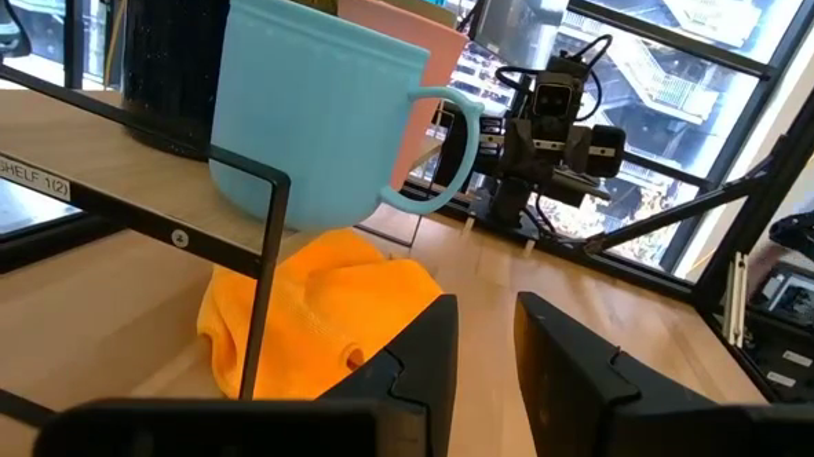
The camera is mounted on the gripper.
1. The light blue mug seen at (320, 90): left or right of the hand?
left
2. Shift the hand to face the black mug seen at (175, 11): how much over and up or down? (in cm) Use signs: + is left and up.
+13.6, +8.3
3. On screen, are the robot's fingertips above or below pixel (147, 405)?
above
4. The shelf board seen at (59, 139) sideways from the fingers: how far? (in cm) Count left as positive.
+18.8
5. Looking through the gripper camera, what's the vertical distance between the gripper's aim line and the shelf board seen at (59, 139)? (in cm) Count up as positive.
+2.7
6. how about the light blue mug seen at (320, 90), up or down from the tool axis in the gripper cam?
up
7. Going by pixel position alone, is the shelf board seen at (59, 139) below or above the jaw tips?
above
